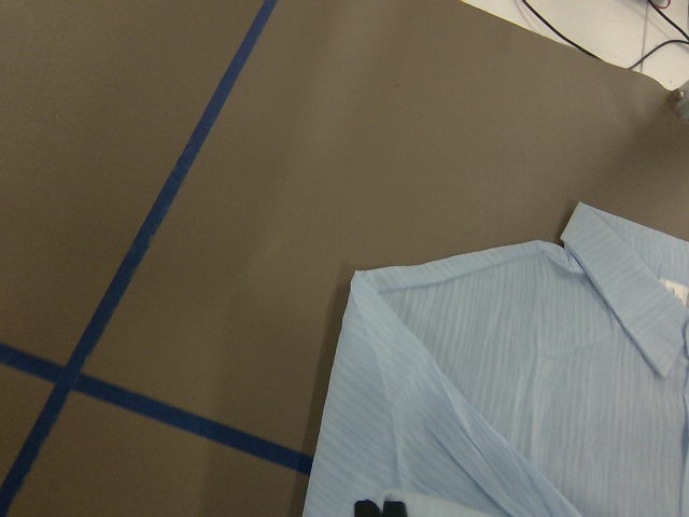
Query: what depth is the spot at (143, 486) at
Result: 27.5 centimetres
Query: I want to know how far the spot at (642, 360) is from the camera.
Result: 36.5 centimetres
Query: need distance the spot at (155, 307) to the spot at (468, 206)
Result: 23.3 centimetres
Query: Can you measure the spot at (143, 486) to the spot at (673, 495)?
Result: 33.7 centimetres
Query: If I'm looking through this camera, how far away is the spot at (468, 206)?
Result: 38.0 centimetres
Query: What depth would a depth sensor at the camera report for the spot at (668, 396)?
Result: 35.8 centimetres
